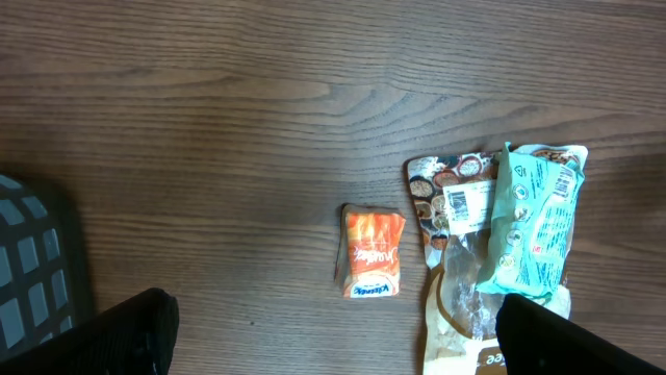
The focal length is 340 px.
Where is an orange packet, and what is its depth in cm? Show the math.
Position in the image: (373, 224)
Endpoints: (339, 250), (398, 255)
Apparent span = sqrt((398 - 339)^2 + (255 - 250)^2) = 59 px
True span ≈ 4.8 cm
Depth = focal length * true span / apparent span = 340 * 4.8 / 59 = 27.7 cm
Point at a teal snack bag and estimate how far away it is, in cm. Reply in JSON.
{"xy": [539, 176], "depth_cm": 26.2}
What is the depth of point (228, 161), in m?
0.289
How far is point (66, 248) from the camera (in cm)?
25.7
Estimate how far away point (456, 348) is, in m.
0.292
